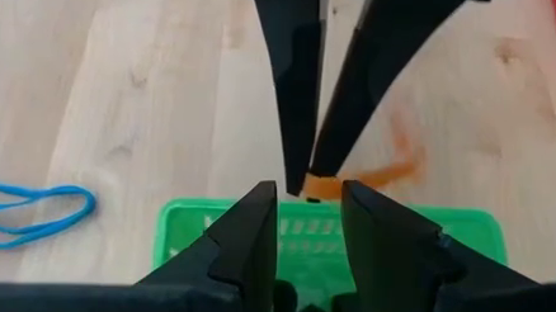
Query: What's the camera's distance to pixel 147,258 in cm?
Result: 22.3 cm
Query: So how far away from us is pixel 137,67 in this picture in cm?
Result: 27.2 cm
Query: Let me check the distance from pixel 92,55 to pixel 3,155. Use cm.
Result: 8.4 cm
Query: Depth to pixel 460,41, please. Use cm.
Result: 30.4 cm
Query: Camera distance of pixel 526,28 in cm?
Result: 31.4 cm
